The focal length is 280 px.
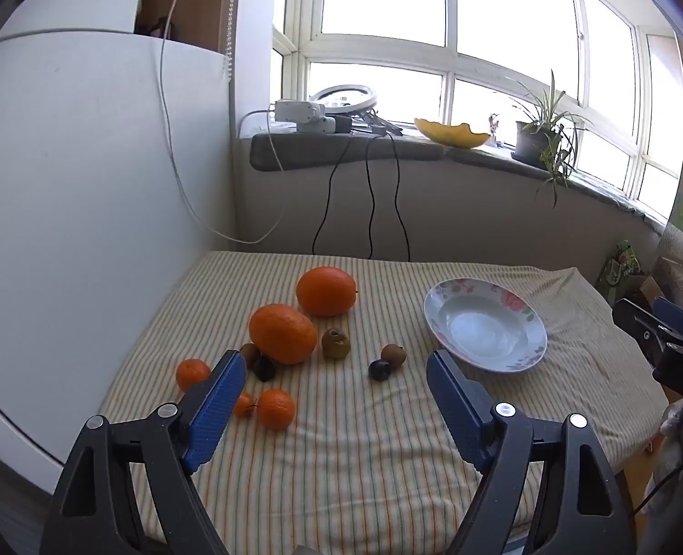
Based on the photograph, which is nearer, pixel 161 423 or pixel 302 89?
pixel 161 423

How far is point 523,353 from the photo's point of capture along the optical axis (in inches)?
11.21

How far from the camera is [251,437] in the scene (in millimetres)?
213

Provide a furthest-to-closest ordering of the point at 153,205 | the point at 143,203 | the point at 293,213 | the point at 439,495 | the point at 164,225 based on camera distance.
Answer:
the point at 293,213 → the point at 164,225 → the point at 153,205 → the point at 143,203 → the point at 439,495

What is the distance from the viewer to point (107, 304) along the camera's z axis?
0.239 m

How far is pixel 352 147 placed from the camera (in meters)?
0.534

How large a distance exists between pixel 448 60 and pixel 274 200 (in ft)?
3.671

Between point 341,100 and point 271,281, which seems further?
point 341,100

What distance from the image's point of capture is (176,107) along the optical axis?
0.316m

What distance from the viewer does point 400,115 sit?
1.179m

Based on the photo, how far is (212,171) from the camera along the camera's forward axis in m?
0.480

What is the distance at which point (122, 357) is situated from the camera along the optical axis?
26.1cm

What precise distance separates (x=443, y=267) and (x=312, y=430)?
1.195 feet

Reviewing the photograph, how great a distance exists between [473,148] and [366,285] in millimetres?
453

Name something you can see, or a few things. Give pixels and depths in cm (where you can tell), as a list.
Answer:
- striped tablecloth [364, 454]: 20.7 cm
- white panel [92, 204]
- flowered plate [485, 324]: 35.0 cm

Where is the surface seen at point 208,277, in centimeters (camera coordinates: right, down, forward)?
(-21.6, 0.0, 41.8)

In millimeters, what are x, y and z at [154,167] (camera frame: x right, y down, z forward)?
(-260, -154, 304)

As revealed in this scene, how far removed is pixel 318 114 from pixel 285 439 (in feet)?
1.899
